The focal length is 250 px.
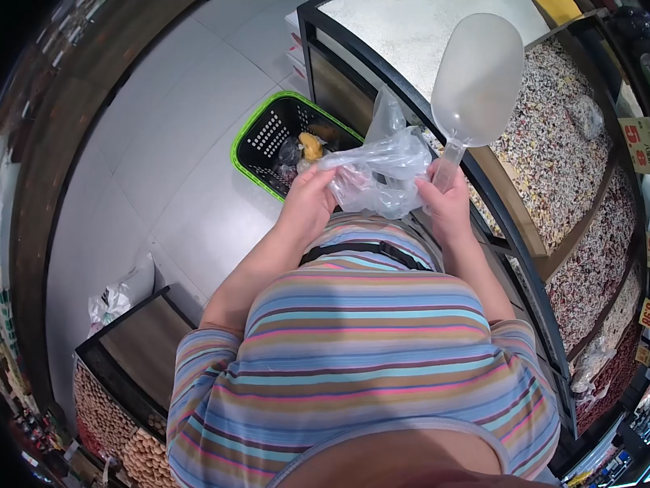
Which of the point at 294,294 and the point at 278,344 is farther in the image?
the point at 294,294

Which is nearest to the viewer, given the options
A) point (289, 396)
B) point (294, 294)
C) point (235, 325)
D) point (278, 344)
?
point (289, 396)

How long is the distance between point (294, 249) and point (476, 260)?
25.5cm

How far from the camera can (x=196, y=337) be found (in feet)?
0.890

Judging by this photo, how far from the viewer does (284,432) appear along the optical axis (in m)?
0.134

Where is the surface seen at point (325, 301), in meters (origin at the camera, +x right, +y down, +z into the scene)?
(0.000, 0.053, 0.227)

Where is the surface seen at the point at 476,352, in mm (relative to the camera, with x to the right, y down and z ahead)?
(135, 98, 180)

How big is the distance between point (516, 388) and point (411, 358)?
0.110m

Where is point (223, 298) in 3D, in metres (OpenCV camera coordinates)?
(-0.146, 0.075, 0.330)

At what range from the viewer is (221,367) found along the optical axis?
0.204 meters

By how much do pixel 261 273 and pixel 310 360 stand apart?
0.521ft

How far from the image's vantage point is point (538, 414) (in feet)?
0.393

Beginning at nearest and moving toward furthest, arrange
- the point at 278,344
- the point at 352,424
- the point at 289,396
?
the point at 352,424 < the point at 289,396 < the point at 278,344

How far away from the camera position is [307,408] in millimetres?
150

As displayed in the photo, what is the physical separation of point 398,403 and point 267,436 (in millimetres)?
97

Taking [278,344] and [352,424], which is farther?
[278,344]

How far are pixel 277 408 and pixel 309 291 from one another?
0.114m

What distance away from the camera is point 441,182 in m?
0.299

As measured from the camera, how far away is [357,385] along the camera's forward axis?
0.163 metres

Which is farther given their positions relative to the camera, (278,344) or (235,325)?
(235,325)

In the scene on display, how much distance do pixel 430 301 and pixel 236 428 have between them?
0.677 feet

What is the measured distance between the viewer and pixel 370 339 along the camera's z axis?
0.201 meters

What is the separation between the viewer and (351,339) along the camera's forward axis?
201 mm
